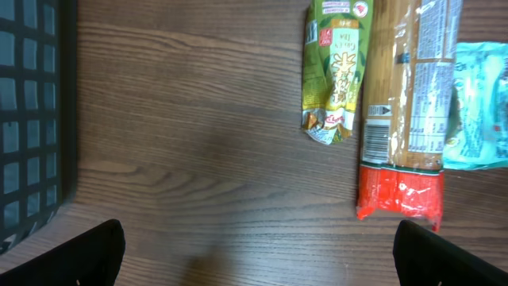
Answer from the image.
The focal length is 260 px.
1. Sideways, where's the teal packet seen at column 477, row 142 compared to the fingertips?
(A) right: 0.217 metres (B) left: 0.217 metres
A
2. Is the teal packet still farther away than 0.36 metres along the line the tool tip is pointing?
(A) No (B) Yes
A
